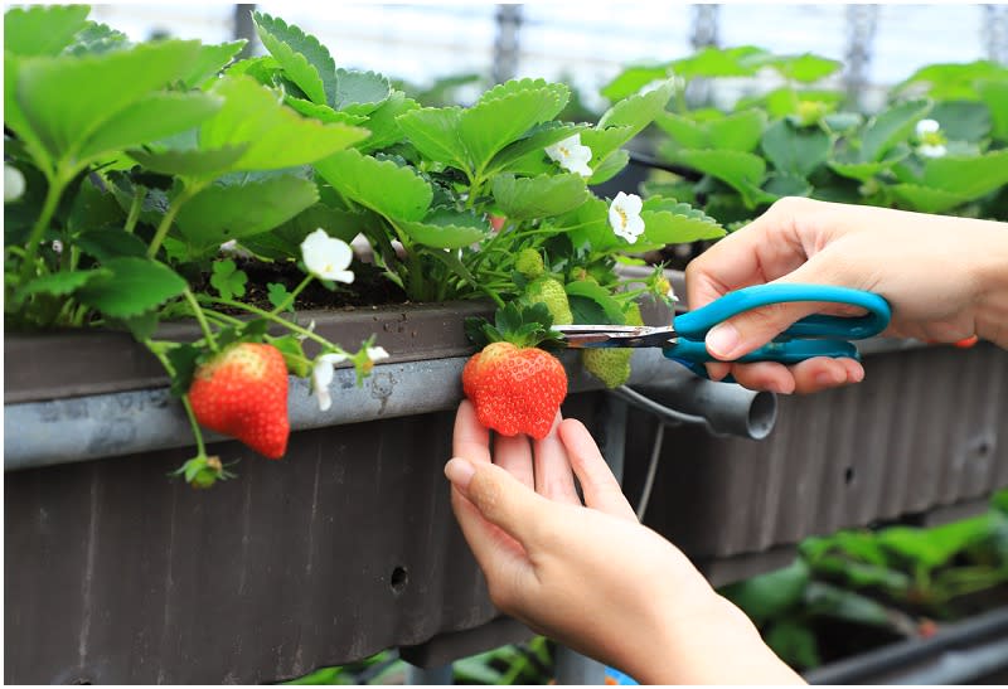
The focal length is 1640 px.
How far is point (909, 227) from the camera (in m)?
0.873
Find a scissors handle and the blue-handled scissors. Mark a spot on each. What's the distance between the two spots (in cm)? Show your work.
Scissors handle: at (805, 324), depth ≈ 84.6 cm
Blue-handled scissors: at (742, 301), depth ≈ 78.4 cm
Gap across the image ≈ 4.3 cm
Depth gap = 84.6 - 78.4 = 6.2 cm
Straight-line distance = √(gap across the image² + depth gap²) = √(4.3² + 6.2²) = 7.5 cm
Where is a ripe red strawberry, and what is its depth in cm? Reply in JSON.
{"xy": [245, 397], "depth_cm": 66.4}
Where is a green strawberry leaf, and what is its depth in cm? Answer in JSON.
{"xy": [90, 96], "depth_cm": 61.5}
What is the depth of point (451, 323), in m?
0.784
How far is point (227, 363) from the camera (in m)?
0.670
